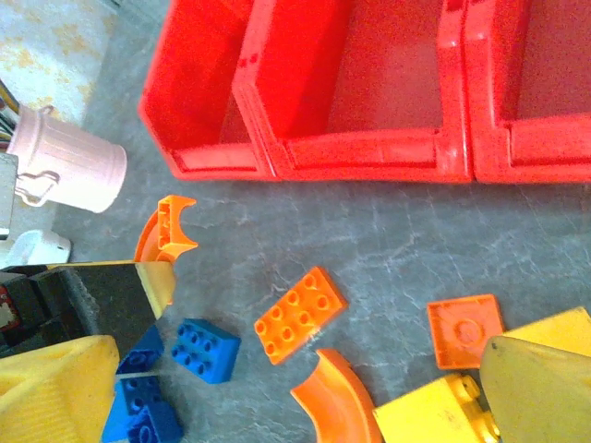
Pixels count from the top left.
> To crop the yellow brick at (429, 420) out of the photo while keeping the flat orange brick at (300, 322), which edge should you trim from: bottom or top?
bottom
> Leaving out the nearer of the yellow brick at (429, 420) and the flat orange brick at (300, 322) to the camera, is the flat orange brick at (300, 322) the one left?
yes
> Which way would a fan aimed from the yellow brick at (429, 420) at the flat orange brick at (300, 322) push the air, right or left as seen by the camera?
left
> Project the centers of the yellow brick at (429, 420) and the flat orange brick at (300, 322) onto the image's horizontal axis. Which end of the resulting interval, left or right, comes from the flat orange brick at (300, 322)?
left
